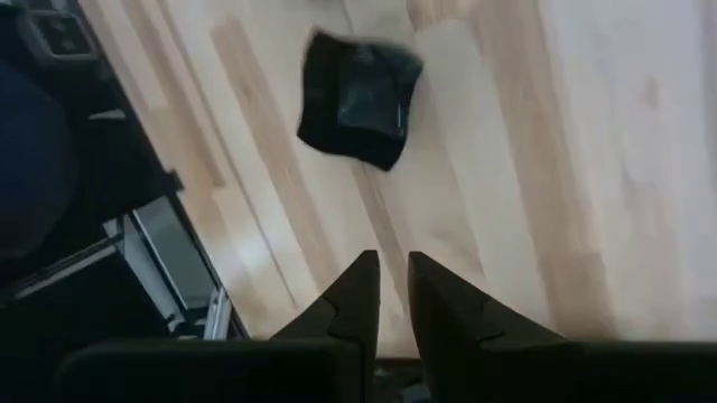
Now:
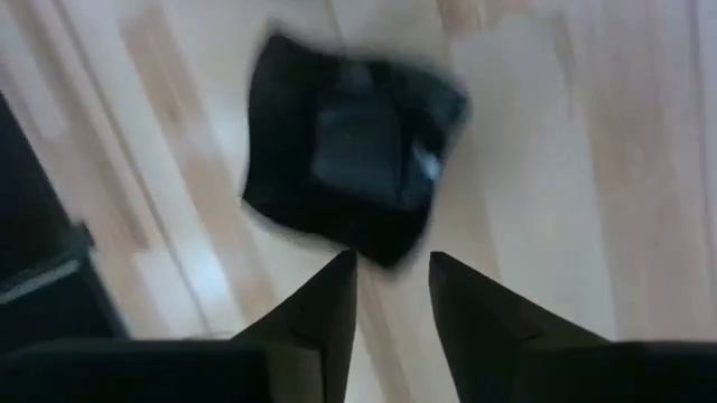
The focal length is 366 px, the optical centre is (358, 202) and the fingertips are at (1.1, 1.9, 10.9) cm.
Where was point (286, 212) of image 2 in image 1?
[323, 142]
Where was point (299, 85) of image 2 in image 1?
[331, 64]
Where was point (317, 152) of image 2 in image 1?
[343, 102]
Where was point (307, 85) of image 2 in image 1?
[338, 63]
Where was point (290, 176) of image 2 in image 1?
[327, 117]
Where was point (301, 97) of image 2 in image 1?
[335, 71]
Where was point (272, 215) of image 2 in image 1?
[314, 145]
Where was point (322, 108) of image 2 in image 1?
[346, 76]
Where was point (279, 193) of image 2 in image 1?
[319, 131]
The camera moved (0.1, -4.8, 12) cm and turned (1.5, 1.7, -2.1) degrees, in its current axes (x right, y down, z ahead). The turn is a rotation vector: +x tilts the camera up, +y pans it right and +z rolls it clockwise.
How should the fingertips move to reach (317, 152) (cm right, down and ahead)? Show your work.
Same point in image 1: (343, 102)
Lens distortion: small
Without the rotation = (343, 102) rotated by (-1.5, -1.7, 2.1) degrees = (336, 111)
Parallax in y = 111 - 152 = -41 px
Pixels from centre = 111 - 202 = -91 px
Depth = (focal length * move down - pixels from centre * move ahead) / parallax = (366 * (-4.8) - (-91) * 12) / (-41) = (-1756.8 - (-1092)) / (-41) = -664.8 / (-41) = 16.2 cm
Right of the camera = (x - centre x) * depth / focal length = (317 - 358) * 16.2 / 366 = -1.8 cm
Down from the camera = (y - centre y) * depth / focal length = (152 - 202) * 16.2 / 366 = -2.2 cm
From the fingertips = (right, down, depth) - fingertips = (-1.8, -2.2, 16.2) - (1.1, 1.9, 10.9) = (-2.9, -4.1, 5.3) cm
Between the fingers? no
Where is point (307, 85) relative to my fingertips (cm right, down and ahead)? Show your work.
Same point in image 1: (338, 63)
Lens distortion: small, but the shift is too small to rely on once the turn is undone
Depth ≈ 14.8 cm
Right of the camera = (x - centre x) * depth / focal length = (307 - 358) * 14.8 / 366 = -2.1 cm
Down from the camera = (y - centre y) * depth / focal length = (85 - 202) * 14.8 / 366 = -4.7 cm
From the fingertips = (right, down, depth) - fingertips = (-2.1, -4.7, 14.8) - (1.1, 1.9, 10.9) = (-3.2, -6.6, 3.9) cm
Between the fingers? no
